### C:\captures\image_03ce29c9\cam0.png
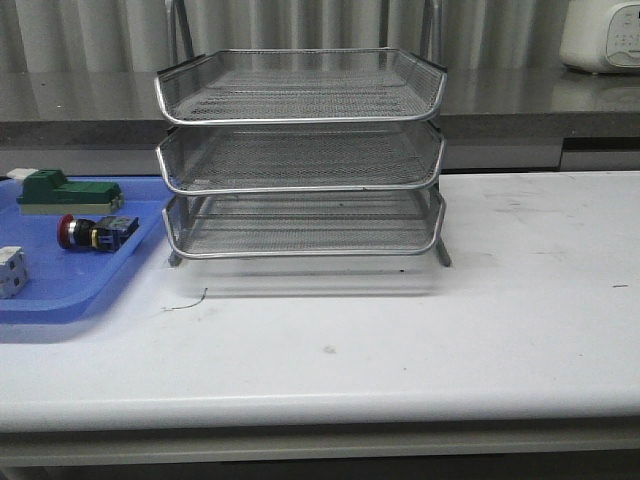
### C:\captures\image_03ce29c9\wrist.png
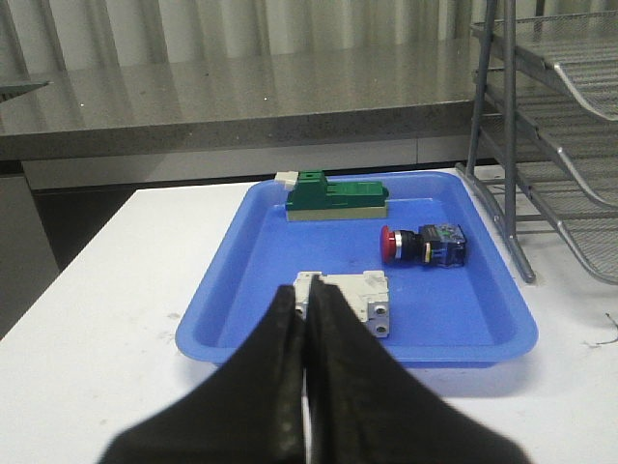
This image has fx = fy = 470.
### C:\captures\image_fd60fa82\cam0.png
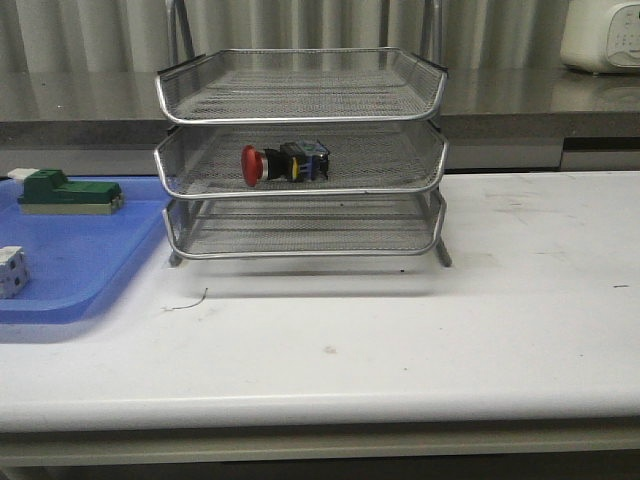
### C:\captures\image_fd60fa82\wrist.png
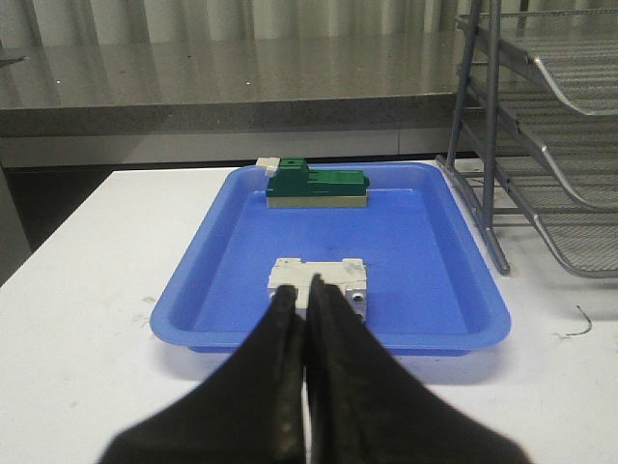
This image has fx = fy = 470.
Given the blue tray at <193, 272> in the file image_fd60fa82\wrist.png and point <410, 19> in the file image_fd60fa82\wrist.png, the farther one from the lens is point <410, 19> in the file image_fd60fa82\wrist.png.
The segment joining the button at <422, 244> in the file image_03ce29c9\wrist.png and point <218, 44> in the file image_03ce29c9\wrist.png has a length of 100.1 cm.
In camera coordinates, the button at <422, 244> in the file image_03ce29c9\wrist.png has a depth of 44.9 cm.
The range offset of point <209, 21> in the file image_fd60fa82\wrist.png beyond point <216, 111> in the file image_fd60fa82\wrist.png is 55.8 cm.
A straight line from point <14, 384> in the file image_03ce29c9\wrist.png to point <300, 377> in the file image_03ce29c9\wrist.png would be 37.5 cm long.
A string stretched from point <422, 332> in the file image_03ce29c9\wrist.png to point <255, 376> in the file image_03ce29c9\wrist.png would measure 32.2 cm.
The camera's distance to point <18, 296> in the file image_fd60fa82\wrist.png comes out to 43.3 cm.
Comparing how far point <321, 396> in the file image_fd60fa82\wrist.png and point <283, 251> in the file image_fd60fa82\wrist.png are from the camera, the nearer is point <321, 396> in the file image_fd60fa82\wrist.png.
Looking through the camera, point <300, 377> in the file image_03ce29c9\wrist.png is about 8.5 cm away.
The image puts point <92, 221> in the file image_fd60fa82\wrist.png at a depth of 55.9 cm.
